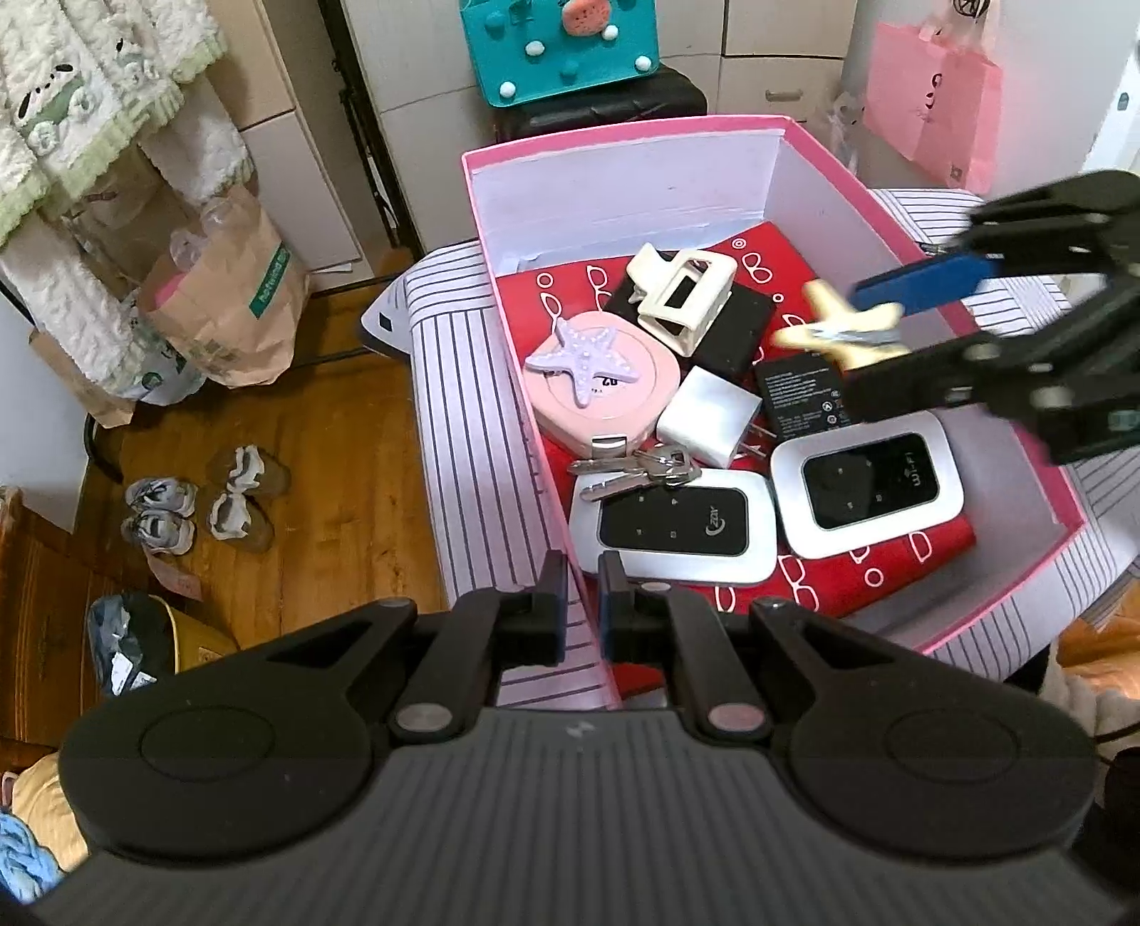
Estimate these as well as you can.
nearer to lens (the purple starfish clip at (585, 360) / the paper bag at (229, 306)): The purple starfish clip
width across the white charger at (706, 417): 4 cm
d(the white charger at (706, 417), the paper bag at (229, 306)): 91 cm
